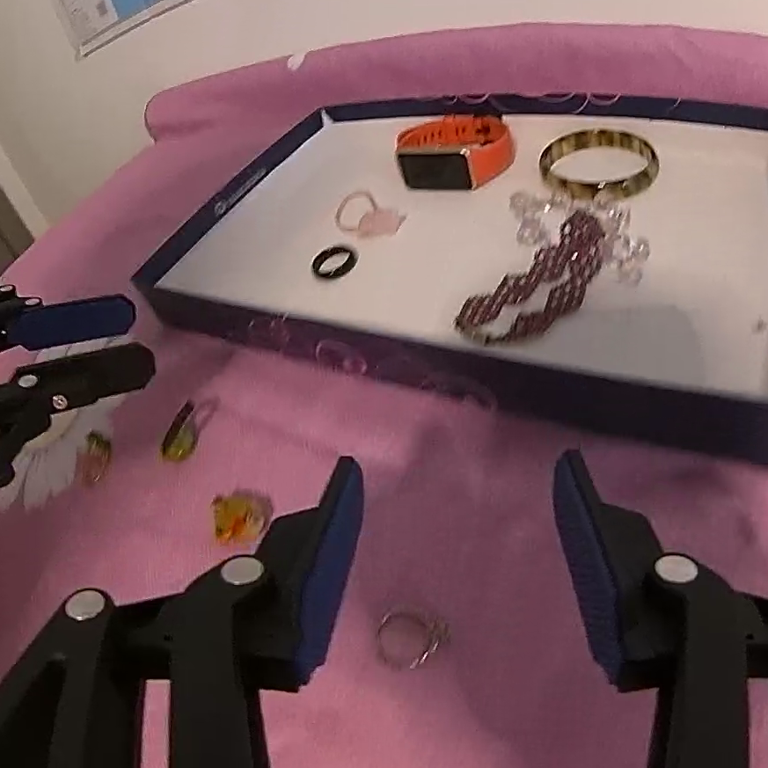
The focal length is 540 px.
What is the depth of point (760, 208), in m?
0.219
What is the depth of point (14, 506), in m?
0.197
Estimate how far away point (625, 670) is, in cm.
6.2
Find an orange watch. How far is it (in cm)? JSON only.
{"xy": [459, 150], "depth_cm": 26.0}
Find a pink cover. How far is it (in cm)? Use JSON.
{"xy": [503, 758], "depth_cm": 10.4}
